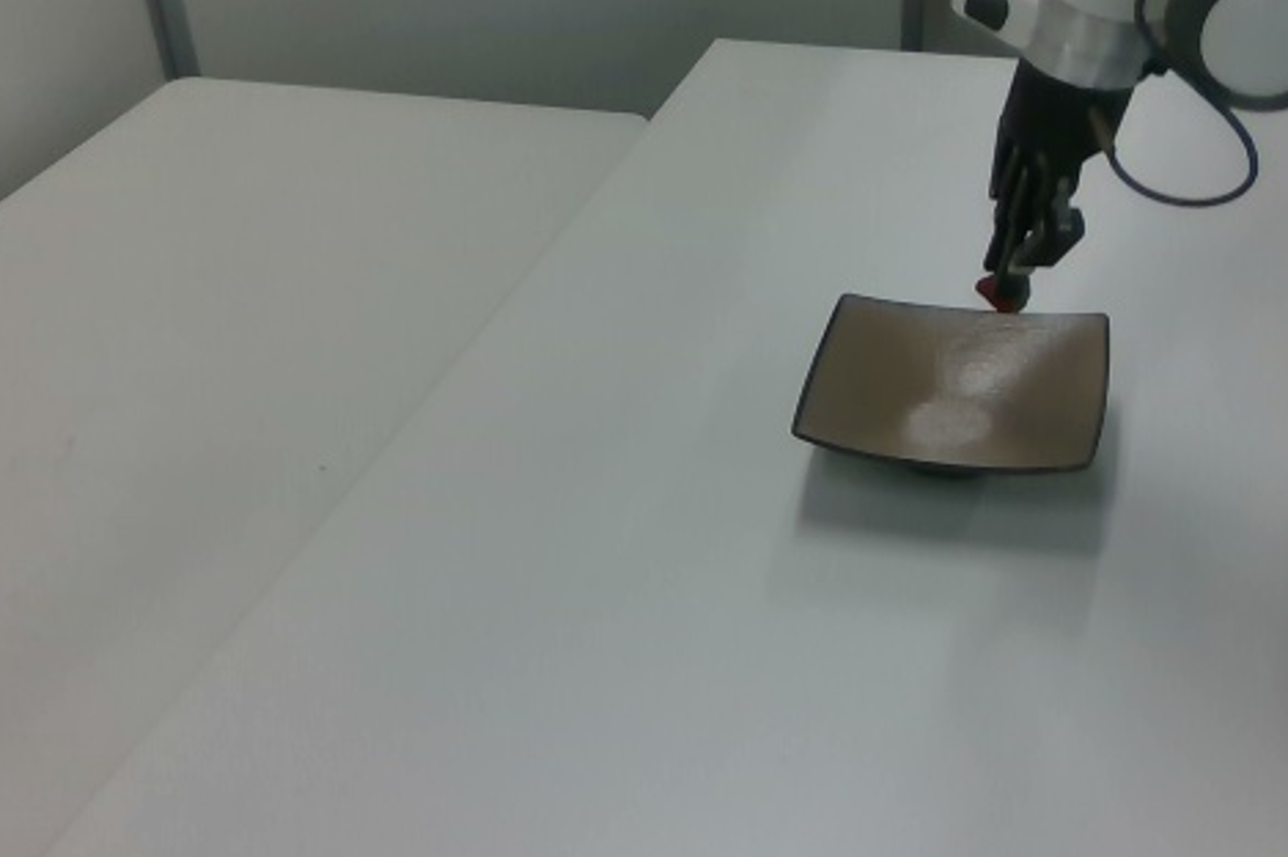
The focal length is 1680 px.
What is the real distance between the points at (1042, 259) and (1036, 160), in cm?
6.7
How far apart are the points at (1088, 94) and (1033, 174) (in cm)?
6.5
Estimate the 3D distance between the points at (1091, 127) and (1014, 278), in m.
0.134
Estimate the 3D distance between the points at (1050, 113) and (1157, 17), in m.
0.086
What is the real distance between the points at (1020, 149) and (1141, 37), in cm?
13.2
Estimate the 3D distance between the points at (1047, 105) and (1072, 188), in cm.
6.2
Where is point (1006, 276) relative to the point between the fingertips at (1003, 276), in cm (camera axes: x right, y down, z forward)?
-0.4, 0.3, -2.5
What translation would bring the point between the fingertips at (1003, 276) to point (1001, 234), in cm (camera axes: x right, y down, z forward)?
-0.5, -2.7, -1.2
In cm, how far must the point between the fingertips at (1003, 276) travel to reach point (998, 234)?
3.1
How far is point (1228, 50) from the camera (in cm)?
89.5
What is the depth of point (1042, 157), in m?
1.098
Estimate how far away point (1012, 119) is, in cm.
108.5
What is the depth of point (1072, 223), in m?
1.084
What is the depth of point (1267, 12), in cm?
87.7
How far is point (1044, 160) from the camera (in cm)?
109.3
